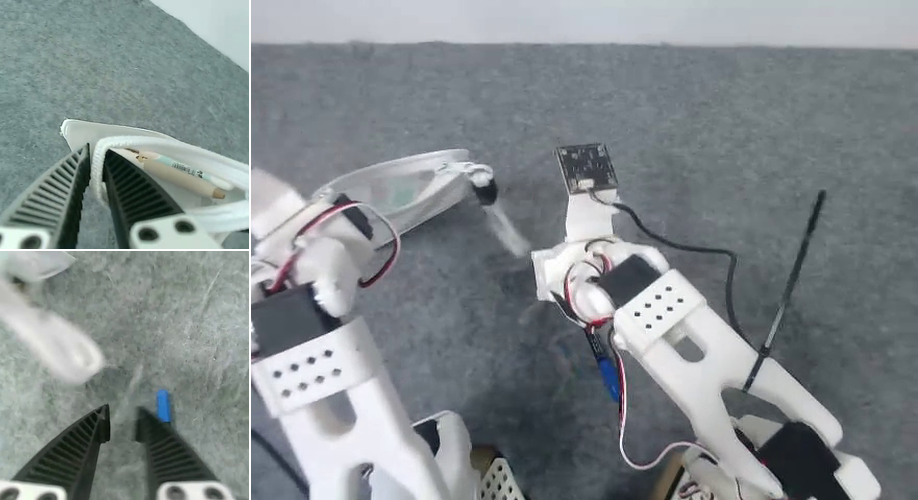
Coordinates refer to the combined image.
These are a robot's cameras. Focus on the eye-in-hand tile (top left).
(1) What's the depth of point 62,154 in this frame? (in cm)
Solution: Seen from the camera, point 62,154 lies at a depth of 28.2 cm.
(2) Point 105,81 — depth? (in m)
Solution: In this image, the depth of point 105,81 is roughly 0.336 m.
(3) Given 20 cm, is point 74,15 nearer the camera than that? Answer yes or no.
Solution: no
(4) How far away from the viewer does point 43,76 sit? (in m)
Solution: Point 43,76 appears at a camera distance of 0.313 m.
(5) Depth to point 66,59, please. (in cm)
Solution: Point 66,59 appears at a camera distance of 33.1 cm.
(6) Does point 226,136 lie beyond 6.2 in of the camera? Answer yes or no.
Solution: yes
